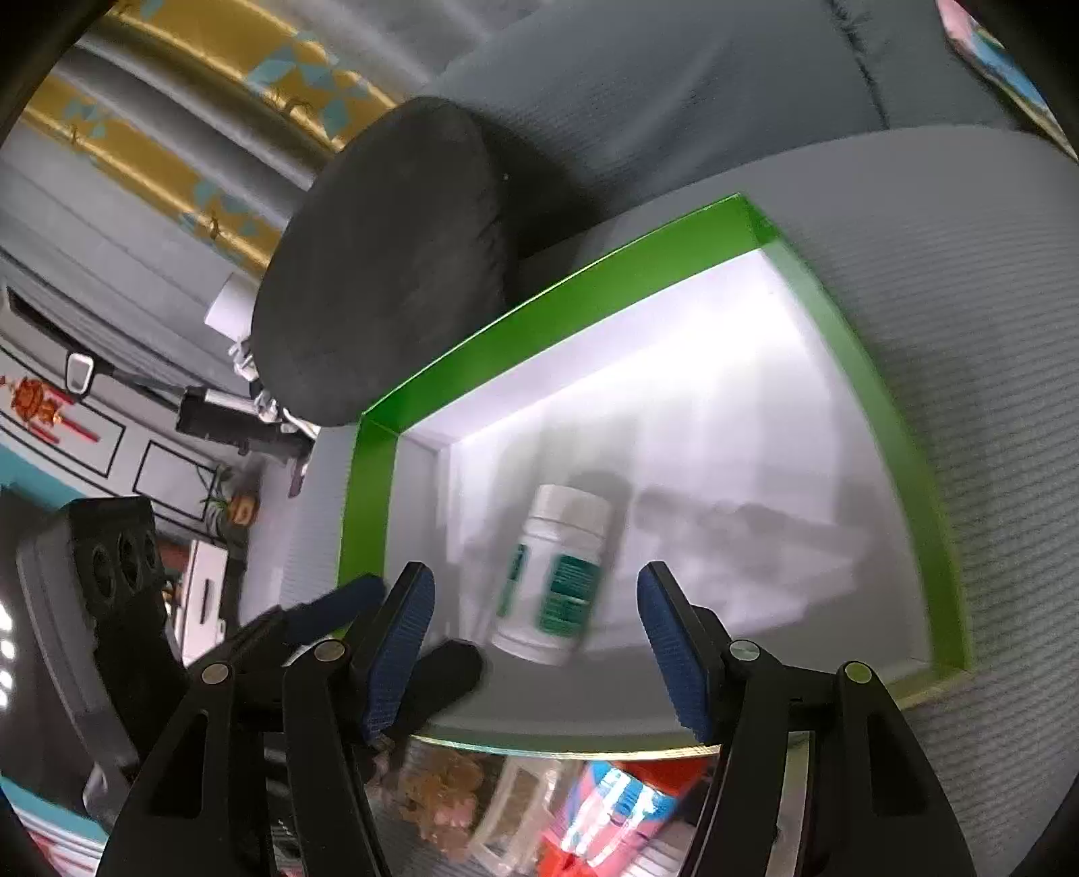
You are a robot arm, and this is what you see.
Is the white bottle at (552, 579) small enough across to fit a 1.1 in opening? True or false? False
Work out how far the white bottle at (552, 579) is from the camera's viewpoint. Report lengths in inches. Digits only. 6.6
